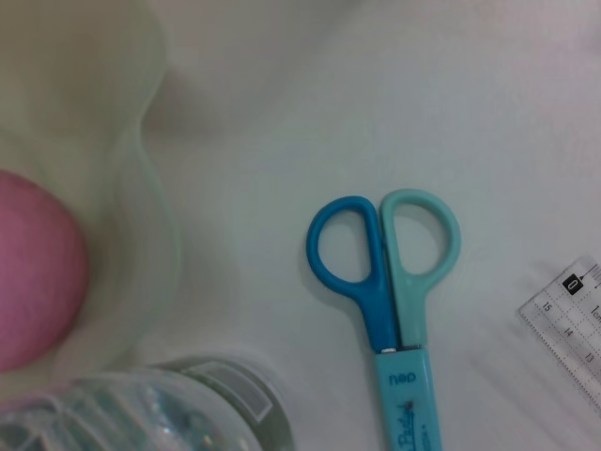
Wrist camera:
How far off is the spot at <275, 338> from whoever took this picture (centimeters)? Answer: 20.3 cm
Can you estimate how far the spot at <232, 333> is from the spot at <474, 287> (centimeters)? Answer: 8.7 cm
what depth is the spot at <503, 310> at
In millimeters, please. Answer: 199 mm
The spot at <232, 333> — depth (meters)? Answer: 0.204 m
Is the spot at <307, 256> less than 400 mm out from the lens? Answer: Yes
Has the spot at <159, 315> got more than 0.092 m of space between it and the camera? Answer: Yes
